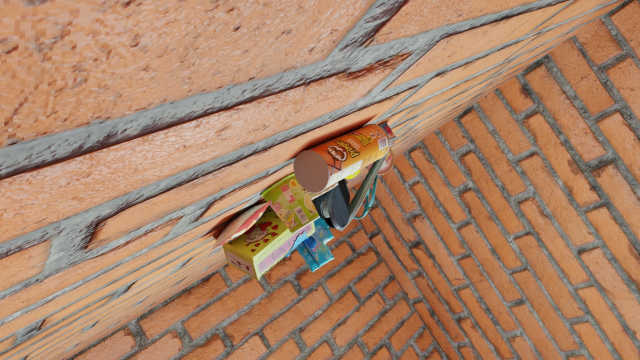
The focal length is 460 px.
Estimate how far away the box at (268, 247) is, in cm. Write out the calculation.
Opposite edges: (247, 274), (313, 220)
Real size across the line of sight: about 21.5 cm
Apparent size = sqrt((313 - 247)^2 + (274 - 220)^2) = 85 px
Depth = focal length * real size / apparent size = 460 * 21.5 / 85 = 116.4 cm
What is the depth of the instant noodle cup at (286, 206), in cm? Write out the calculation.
Opposite edges: (276, 182), (307, 223)
Real size across the line of sight: about 11.1 cm
Apparent size = sqrt((307 - 276)^2 + (223 - 182)^2) = 51 px
Depth = focal length * real size / apparent size = 460 * 11.1 / 51 = 100.1 cm
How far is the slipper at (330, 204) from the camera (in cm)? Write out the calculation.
Opposite edges: (342, 179), (341, 230)
Real size across the line of sight: about 13.9 cm
Apparent size = sqrt((342 - 341)^2 + (230 - 179)^2) = 51 px
Depth = focal length * real size / apparent size = 460 * 13.9 / 51 = 125.4 cm
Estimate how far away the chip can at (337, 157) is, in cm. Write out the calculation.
Opposite edges: (295, 178), (393, 133)
Real size across the line of sight: about 20.0 cm
Apparent size = sqrt((393 - 295)^2 + (178 - 133)^2) = 108 px
Depth = focal length * real size / apparent size = 460 * 20.0 / 108 = 85.2 cm
